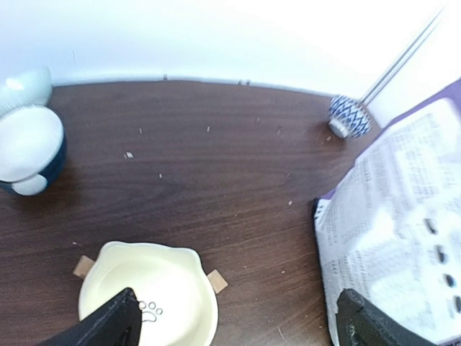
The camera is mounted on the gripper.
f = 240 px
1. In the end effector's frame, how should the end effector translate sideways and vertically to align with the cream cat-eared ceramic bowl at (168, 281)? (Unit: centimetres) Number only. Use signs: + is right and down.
-7.2, 10.2
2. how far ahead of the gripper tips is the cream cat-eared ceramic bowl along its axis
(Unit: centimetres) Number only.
10.2
